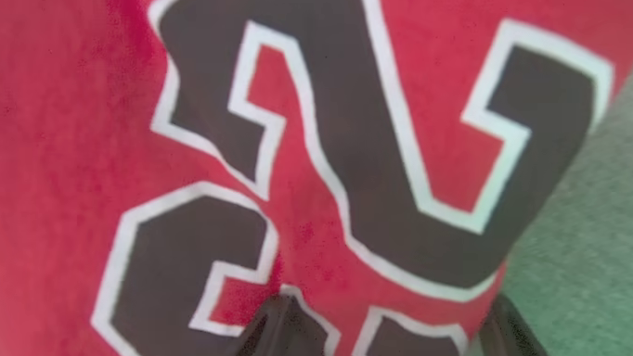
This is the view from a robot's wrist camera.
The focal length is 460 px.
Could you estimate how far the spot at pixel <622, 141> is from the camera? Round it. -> The spot at pixel <622, 141> is at a depth of 9 centimeters.
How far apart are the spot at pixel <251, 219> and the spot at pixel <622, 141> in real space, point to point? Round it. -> Taking depth into account, the spot at pixel <251, 219> and the spot at pixel <622, 141> are 8 centimeters apart.
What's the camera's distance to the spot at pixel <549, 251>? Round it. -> The camera is separated from the spot at pixel <549, 251> by 9 centimeters.
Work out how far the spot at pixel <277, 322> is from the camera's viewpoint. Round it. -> The estimated depth of the spot at pixel <277, 322> from the camera is 9 centimeters.
